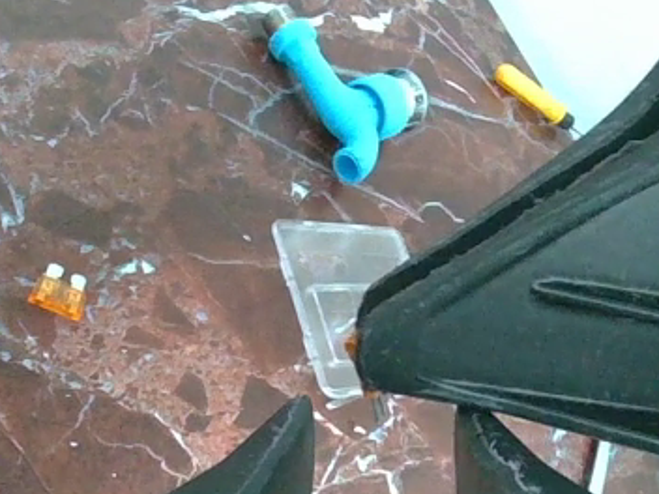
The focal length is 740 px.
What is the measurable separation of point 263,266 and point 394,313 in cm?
22.3

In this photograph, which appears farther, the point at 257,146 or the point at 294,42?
the point at 294,42

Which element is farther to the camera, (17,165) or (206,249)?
(206,249)

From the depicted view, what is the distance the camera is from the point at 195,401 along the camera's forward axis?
29.2cm

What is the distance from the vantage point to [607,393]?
0.416ft

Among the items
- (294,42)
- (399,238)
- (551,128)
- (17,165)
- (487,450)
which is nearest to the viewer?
(487,450)

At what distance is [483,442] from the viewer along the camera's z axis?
4.37 inches

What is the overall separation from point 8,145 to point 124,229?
5.3 centimetres

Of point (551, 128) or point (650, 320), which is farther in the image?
point (551, 128)

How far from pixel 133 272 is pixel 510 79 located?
390mm

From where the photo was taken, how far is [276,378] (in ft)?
1.052

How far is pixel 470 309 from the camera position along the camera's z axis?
0.416 ft

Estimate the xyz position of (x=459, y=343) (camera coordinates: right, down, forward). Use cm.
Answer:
(2.3, 1.7, 12.8)

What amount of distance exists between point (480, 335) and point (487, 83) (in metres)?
0.492

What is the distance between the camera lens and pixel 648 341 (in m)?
0.124

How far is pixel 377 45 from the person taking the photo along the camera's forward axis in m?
0.509

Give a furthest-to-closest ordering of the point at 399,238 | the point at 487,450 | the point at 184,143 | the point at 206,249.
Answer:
the point at 399,238 → the point at 184,143 → the point at 206,249 → the point at 487,450

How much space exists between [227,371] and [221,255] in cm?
5.7

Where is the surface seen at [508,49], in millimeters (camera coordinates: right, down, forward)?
(155, -169, 642)

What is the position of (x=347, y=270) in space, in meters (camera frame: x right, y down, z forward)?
(0.009, 0.012, 0.351)

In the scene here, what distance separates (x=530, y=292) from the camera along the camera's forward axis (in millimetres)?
125

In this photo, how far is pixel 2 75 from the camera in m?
0.317

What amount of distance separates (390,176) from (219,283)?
6.11 inches
